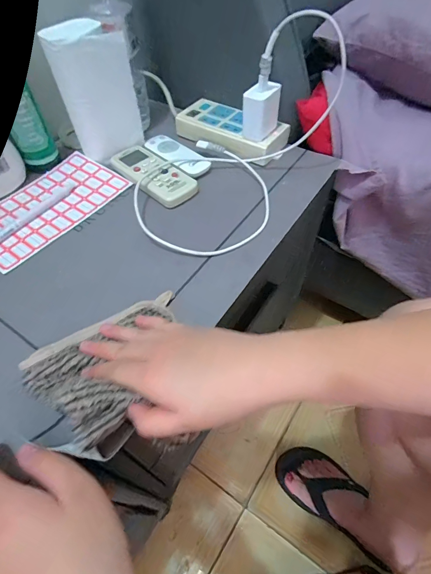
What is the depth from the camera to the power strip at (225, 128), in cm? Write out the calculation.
Edges: (177, 114), (285, 147)
Physical size across the line of sight ≈ 17.2 cm
Size in the image = √((285 − 177)² + (147 − 114)²) = 113 px
Focal length ≈ 330 px
Depth = focal length × physical size / size in the image = 330 × 17.2 / 113 = 50.2 cm
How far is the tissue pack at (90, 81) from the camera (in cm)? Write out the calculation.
Edges: (73, 19), (124, 150)
Physical size across the line of sight ≈ 18.6 cm
Size in the image = √((124 − 73)² + (150 − 19)²) = 141 px
Depth = focal length × physical size / size in the image = 330 × 18.6 / 141 = 43.5 cm
